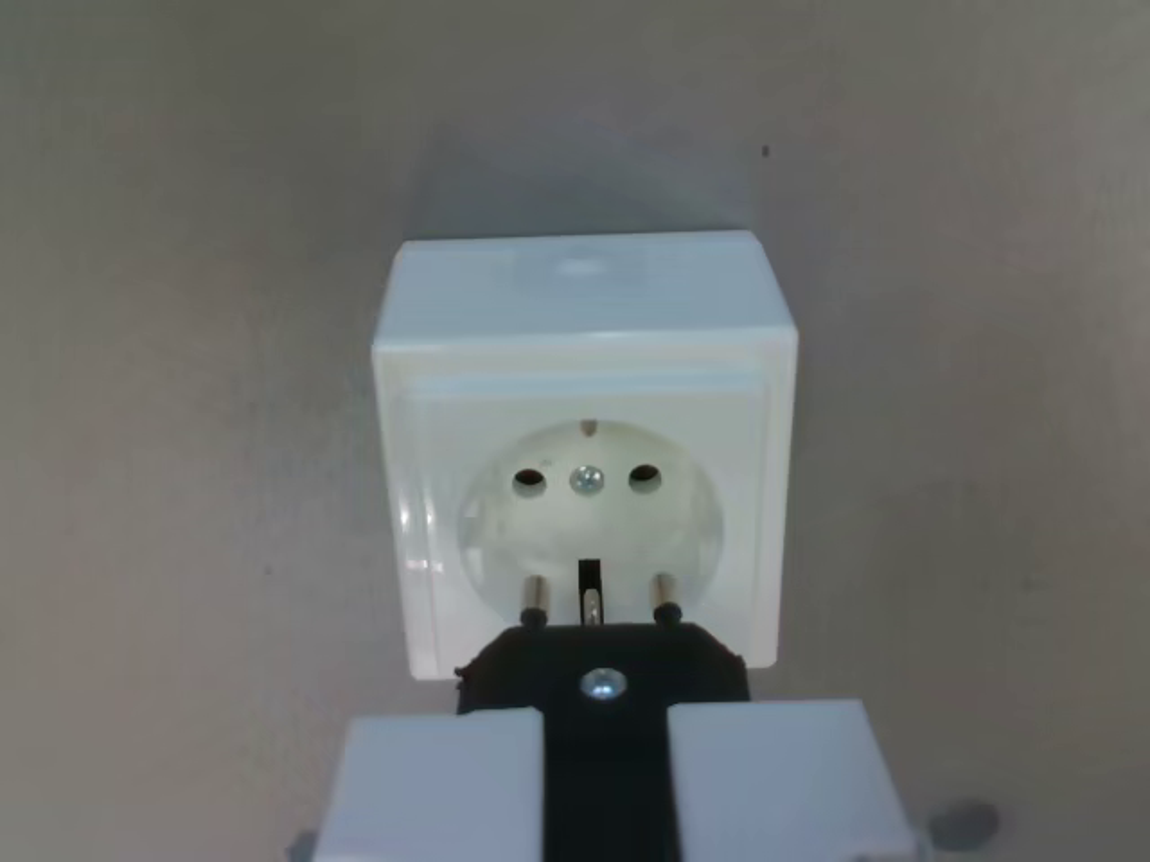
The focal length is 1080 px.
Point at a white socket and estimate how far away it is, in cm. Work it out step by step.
Pixel: (584, 394)
Opposite edges: (384, 461), (787, 448)
Apparent size = √((787 - 384)² + (461 - 448)²) = 403 px
Real size ≈ 5.9 cm
Distance from the camera = focal length · real size / apparent size = 1080 · 5.9 / 403 = 15.8 cm
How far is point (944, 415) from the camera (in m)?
0.211
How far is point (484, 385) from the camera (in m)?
0.153
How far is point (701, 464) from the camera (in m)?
0.159
